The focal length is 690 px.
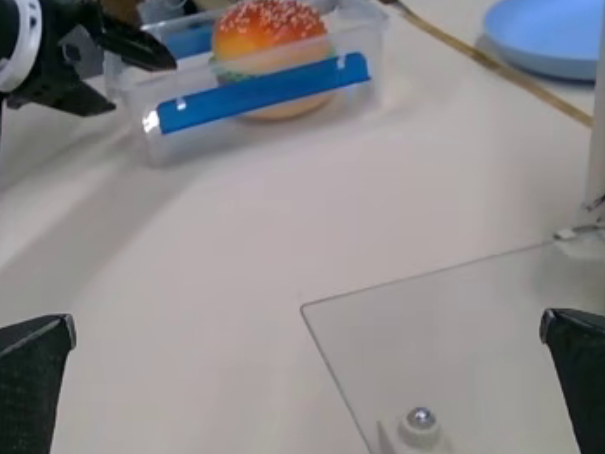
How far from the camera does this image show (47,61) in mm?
449

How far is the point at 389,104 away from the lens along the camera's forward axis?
52.5 centimetres

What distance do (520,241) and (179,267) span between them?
0.614 ft

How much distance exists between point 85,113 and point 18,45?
0.287 feet

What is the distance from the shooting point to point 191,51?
0.568 metres

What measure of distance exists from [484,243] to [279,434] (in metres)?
0.155

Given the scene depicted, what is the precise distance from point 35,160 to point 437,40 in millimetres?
354

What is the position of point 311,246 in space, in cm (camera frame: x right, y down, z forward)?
(0.5, 1.1, 38.9)

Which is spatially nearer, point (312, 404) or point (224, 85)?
point (312, 404)

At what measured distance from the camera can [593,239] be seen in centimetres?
29.2

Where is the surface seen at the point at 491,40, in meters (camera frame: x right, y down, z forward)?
(0.146, -0.144, 0.548)

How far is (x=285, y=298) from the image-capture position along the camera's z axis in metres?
0.354

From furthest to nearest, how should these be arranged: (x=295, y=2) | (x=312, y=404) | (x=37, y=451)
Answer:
1. (x=295, y=2)
2. (x=312, y=404)
3. (x=37, y=451)

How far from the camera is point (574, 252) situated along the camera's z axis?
0.951 feet

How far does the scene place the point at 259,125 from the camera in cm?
52.6

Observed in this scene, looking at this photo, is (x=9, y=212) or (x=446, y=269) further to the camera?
(x=9, y=212)

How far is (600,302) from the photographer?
0.312 m

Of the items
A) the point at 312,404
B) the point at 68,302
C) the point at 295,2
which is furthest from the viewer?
the point at 295,2

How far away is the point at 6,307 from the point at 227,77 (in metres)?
0.204

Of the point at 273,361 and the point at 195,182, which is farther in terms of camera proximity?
the point at 195,182

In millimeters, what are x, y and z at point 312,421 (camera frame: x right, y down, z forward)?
(4, 81, 281)

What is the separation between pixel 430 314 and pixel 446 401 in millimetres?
55

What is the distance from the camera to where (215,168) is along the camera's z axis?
1.586 feet
